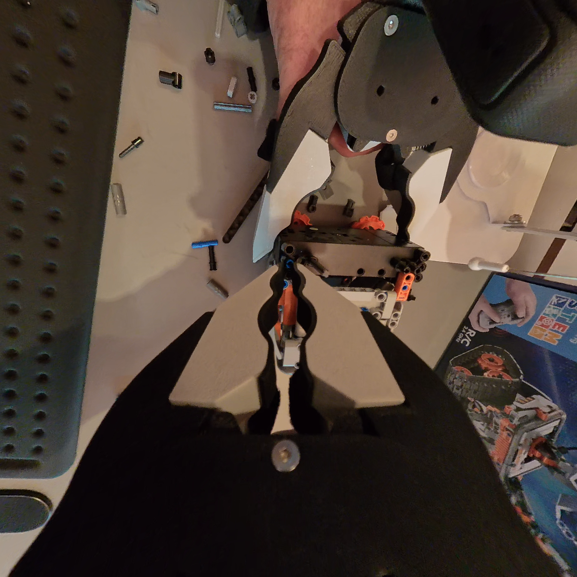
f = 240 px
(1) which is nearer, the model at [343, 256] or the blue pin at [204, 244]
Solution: The model
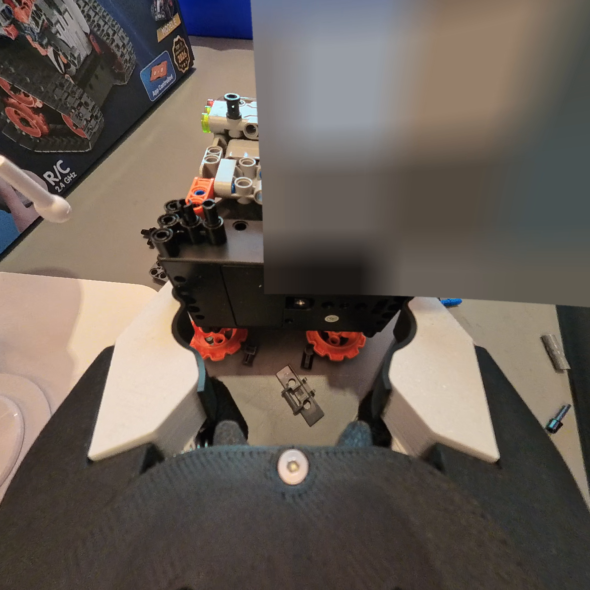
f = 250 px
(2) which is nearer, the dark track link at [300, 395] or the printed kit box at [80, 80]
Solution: The dark track link
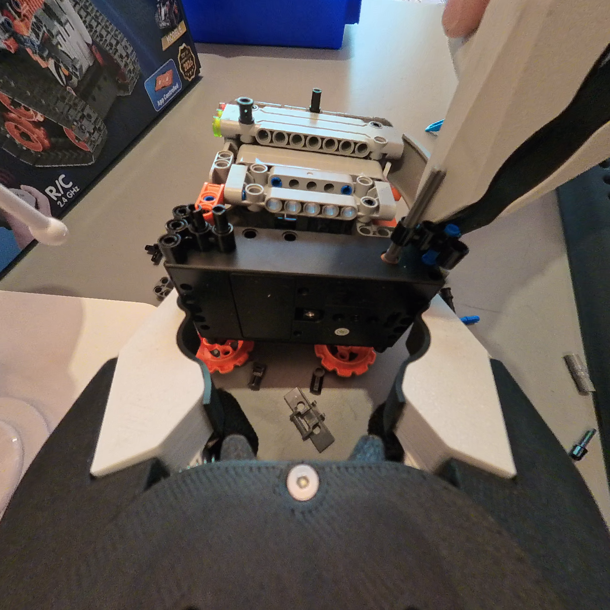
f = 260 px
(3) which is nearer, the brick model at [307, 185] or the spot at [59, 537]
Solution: The spot at [59, 537]
